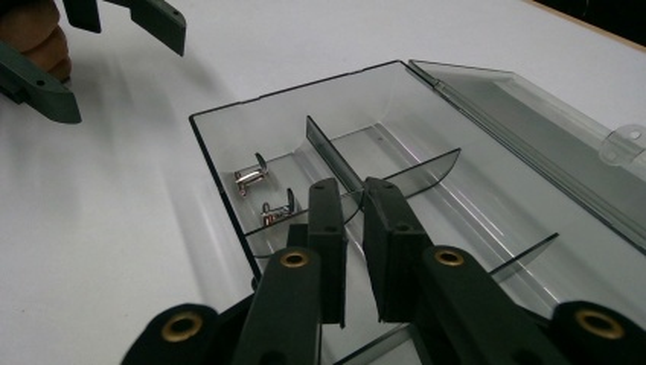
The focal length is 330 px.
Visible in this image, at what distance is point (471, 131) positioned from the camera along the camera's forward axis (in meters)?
0.16

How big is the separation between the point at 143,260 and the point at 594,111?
30.7 centimetres

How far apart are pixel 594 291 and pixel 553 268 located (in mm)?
16

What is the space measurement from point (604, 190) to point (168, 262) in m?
0.24

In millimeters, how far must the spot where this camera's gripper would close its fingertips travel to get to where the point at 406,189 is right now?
68

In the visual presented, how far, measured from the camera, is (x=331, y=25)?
1.041 feet

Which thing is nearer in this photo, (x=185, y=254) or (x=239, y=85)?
(x=185, y=254)

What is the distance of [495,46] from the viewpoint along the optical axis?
0.986 feet

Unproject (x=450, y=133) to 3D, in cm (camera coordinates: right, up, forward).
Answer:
(6.9, 2.7, 17.8)

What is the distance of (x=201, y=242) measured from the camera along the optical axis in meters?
0.16

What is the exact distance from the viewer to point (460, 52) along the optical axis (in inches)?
11.43

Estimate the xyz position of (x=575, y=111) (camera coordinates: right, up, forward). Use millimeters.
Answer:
(183, 52, 237)

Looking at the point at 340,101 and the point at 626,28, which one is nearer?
the point at 340,101

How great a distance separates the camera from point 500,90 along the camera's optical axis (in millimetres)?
252

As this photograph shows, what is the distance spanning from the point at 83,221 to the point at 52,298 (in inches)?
1.57

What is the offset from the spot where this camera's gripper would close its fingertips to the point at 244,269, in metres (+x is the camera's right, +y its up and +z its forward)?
(-0.044, -0.031, 0.038)

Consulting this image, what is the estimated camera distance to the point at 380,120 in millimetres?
216

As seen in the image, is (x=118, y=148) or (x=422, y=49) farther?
(x=422, y=49)

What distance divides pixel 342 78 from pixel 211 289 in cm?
12.2

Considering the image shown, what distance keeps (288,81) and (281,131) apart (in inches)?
3.37

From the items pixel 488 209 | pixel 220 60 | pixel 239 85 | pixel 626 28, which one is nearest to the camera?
pixel 488 209

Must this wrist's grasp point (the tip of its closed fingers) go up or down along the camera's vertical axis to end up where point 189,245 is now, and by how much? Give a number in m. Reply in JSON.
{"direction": "down", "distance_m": 0.022}

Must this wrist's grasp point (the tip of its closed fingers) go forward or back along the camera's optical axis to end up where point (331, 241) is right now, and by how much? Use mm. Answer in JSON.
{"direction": "back", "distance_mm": 38}

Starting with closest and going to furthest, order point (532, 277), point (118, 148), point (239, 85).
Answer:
point (532, 277), point (118, 148), point (239, 85)

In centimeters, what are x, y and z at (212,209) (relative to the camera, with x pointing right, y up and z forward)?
(-5.7, -1.3, 17.2)

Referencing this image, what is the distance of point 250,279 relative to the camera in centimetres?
14.8

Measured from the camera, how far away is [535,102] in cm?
24.4
